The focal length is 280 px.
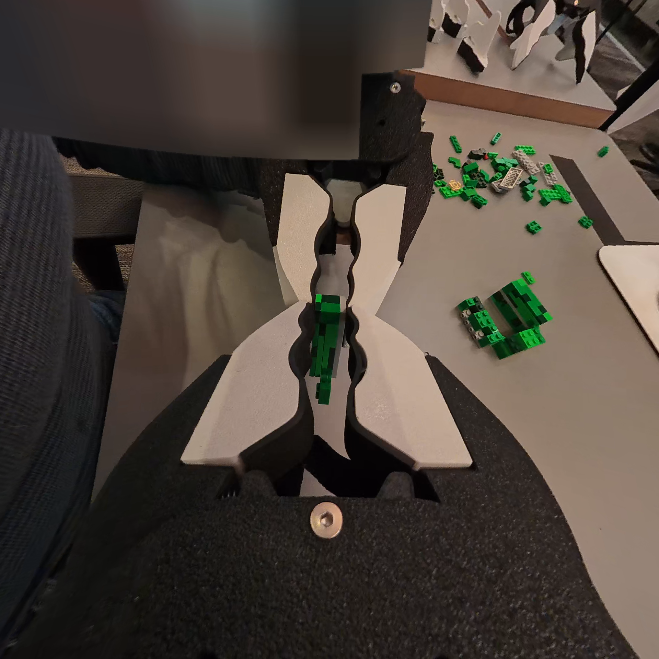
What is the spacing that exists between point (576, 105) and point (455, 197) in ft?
1.193

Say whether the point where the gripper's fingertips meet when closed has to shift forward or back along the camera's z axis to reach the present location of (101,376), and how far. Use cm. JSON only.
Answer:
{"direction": "forward", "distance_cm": 4.8}

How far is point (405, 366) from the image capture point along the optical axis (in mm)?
90

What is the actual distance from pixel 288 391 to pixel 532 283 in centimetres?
35.4

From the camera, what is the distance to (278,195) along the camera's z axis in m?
0.151

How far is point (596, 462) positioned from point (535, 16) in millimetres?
663

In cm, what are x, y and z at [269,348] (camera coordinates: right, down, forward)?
(-2.1, 0.7, 9.7)

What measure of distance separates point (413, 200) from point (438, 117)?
0.397 metres

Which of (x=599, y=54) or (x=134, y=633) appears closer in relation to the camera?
(x=134, y=633)

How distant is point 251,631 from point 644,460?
1.260 ft

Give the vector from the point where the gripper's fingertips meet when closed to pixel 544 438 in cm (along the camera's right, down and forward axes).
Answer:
(19.1, 10.6, 10.3)

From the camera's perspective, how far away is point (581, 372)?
0.285 m

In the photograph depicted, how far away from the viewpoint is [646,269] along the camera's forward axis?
1.214 ft

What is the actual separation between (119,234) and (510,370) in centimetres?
42.9

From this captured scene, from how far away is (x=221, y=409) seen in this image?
0.074 metres

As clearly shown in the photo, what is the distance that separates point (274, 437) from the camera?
2.65 inches

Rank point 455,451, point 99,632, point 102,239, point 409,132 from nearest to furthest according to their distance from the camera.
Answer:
point 99,632 < point 455,451 < point 409,132 < point 102,239

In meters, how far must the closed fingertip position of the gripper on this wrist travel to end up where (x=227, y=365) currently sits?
0.067

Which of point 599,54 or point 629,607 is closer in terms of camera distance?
point 629,607

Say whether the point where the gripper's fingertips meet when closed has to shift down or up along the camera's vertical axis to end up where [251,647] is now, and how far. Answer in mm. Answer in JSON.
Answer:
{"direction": "down", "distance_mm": 52}

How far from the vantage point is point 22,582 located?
0.431 ft

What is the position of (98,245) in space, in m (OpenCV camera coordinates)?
(-0.254, -0.093, 0.305)

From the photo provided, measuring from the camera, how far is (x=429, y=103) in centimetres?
43.6

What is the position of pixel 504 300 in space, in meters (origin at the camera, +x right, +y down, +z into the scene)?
(0.179, -0.029, 0.283)

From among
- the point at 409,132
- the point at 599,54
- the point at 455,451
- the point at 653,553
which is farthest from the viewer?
the point at 599,54

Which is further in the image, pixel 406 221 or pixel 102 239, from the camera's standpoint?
pixel 102 239

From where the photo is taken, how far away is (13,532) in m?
0.123
